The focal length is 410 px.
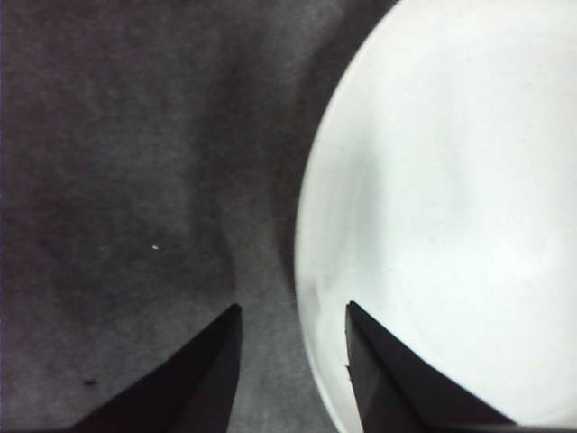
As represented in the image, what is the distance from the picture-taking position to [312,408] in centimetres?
14.9

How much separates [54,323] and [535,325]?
17.7 centimetres

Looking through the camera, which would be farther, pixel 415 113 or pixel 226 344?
pixel 415 113

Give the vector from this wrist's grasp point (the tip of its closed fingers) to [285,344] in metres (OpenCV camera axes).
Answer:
(-0.005, 0.015, 0.021)

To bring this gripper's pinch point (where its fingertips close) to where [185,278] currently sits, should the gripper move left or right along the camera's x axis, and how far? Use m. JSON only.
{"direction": "left", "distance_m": 0.037}

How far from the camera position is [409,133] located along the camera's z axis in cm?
14.6

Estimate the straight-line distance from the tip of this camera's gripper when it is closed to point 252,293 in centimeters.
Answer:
2.3

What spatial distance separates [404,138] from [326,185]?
35 mm

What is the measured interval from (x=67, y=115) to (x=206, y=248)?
2.26 inches

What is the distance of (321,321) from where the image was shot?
0.449 ft

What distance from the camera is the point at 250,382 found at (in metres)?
0.143

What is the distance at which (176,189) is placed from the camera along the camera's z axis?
13.1 centimetres

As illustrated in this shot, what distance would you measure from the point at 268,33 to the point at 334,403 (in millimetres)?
123

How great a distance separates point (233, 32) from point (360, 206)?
0.231 feet

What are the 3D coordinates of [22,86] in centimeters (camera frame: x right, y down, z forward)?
(-7.9, -3.8, 11.9)

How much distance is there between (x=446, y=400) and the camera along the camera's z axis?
0.240 ft

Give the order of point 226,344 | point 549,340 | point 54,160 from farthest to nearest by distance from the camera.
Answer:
point 549,340, point 54,160, point 226,344

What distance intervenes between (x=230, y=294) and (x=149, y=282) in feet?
0.086

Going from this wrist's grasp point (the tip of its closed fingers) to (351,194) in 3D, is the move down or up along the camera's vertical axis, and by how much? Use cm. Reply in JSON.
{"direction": "up", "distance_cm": 3.7}

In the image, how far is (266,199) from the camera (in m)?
0.138

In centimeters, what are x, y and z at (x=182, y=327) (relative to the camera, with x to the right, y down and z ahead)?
(-3.7, 3.6, 13.6)

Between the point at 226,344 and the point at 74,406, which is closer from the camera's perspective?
the point at 226,344

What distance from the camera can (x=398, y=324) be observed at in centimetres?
15.1

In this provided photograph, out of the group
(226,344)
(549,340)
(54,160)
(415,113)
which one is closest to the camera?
(226,344)

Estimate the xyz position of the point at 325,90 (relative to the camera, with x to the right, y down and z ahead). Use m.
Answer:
(0.010, -0.043, 0.139)

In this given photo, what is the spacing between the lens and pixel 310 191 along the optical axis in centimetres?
13.1

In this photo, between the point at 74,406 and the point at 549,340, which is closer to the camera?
the point at 74,406
